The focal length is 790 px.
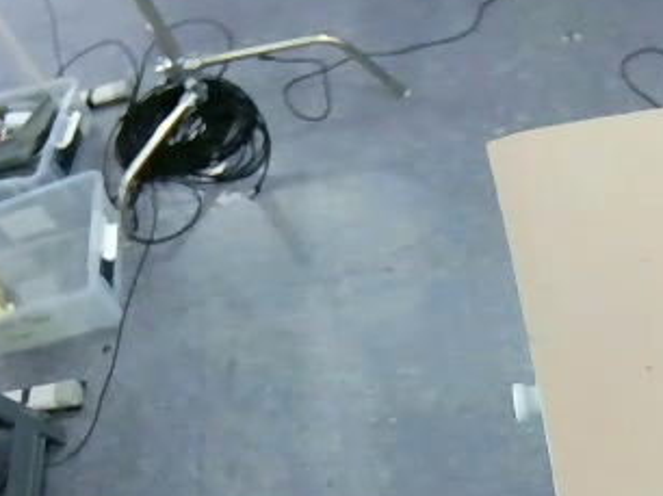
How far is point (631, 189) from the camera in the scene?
577 millimetres

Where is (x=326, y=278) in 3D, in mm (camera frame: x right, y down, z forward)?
(-11, 64, 1682)

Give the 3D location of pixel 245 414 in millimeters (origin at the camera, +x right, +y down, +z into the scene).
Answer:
(-174, 336, 1559)

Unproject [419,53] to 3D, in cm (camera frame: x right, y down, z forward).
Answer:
(22.4, -50.7, 198.6)

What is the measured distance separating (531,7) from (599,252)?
1601mm

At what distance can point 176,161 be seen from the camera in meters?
1.962

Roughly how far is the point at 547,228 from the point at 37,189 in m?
1.541

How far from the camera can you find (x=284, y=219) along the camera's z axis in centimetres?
180.2

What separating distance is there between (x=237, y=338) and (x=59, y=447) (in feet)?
1.543

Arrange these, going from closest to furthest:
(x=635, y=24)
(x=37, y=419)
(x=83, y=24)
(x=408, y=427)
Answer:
(x=408, y=427) → (x=37, y=419) → (x=635, y=24) → (x=83, y=24)

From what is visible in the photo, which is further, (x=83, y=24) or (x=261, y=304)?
(x=83, y=24)

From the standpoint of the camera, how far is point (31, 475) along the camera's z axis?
150.9 cm

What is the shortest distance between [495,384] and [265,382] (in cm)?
46.6

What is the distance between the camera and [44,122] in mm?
2030

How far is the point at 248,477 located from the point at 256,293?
0.418 metres

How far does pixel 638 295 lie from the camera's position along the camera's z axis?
52.7 centimetres

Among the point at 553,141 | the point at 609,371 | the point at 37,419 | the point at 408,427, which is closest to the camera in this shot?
the point at 609,371

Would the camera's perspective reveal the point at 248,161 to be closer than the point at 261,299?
No

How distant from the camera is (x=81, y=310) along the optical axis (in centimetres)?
173.0

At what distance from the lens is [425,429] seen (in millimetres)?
1438

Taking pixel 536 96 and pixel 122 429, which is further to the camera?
pixel 536 96

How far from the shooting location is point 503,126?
178.2cm

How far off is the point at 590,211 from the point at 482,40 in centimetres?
148.4
